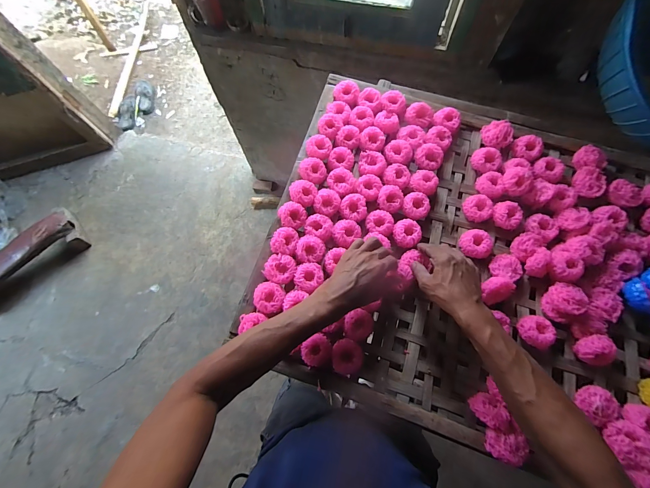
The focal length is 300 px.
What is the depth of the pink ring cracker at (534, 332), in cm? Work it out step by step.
Endpoints: (518, 332), (556, 332)
Real size ≈ 6.3 cm
Size in pixels = 556 − 518 = 38 px
Depth = focal length × real size ÷ size in pixels = 300 × 6.3 ÷ 38 = 49.7 cm
